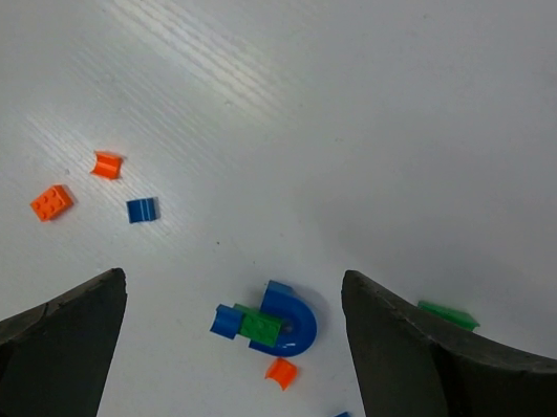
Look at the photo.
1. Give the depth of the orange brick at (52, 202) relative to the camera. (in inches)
11.3 in
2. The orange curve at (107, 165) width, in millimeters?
18 mm
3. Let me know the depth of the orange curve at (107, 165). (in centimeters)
27.8 cm
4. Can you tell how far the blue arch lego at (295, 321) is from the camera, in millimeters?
265 mm
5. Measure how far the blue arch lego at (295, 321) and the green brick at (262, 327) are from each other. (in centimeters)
2.5 cm
